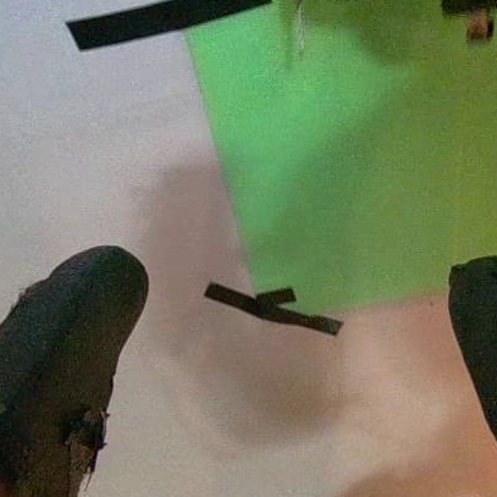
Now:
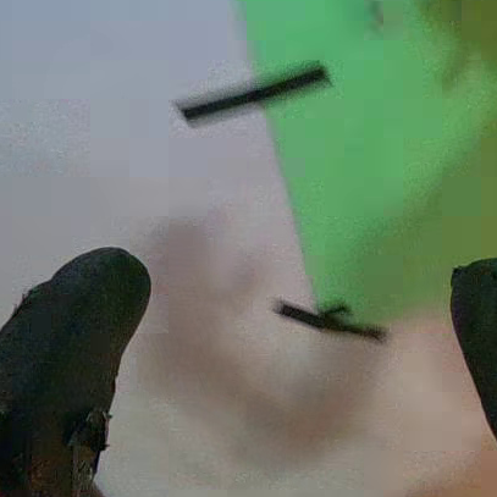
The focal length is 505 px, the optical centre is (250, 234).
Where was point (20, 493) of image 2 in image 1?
on the gripper
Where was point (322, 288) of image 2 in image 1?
[258, 268]
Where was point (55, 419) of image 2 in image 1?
on the gripper
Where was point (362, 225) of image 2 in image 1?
[304, 193]
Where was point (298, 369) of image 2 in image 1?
[233, 357]
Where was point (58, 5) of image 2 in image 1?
out of view
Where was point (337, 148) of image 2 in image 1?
[270, 95]
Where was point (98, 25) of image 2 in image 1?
out of view
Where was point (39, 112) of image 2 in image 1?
out of view
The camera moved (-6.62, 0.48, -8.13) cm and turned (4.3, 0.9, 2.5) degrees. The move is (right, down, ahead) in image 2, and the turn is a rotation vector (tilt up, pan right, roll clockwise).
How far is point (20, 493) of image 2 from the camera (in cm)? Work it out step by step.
Same point in image 1: it moves with the camera, so can't triangulate
Depth by eye ≈ 6.0 cm
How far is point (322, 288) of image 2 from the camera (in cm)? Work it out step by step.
Same point in image 1: (258, 268)
Lens distortion: small
With the camera's turn undone = (258, 268) rotated by (-4.3, -0.9, -2.5) degrees = (252, 306)
Shift in x = 252 - 322 = -70 px
Pixels from centre = 252 - 250 = 2 px
Depth = (focal length * move right - pixels from centre * move ahead) / shift = (505 * (-6.62) - 2 * (-8.13)) / (-70) = (-3343.1 - (-16.26)) / (-70) = -3326.84 / (-70) = 47.5 cm
